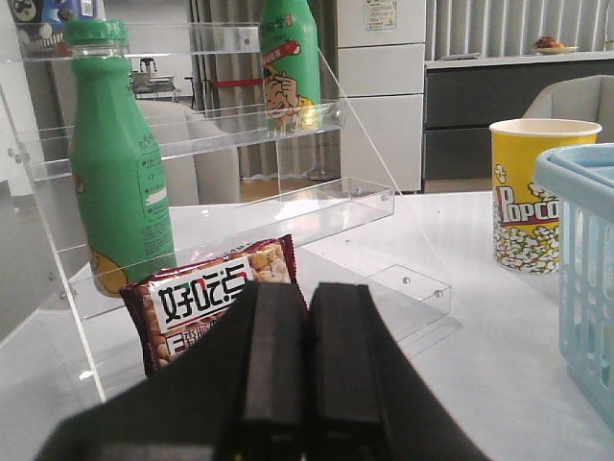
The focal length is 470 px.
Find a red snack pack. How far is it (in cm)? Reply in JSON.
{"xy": [177, 303], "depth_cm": 34.0}
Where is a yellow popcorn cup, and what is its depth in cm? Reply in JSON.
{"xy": [525, 210], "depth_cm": 56.1}
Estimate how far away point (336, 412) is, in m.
0.07
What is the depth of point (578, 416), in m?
0.36
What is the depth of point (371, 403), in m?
0.07
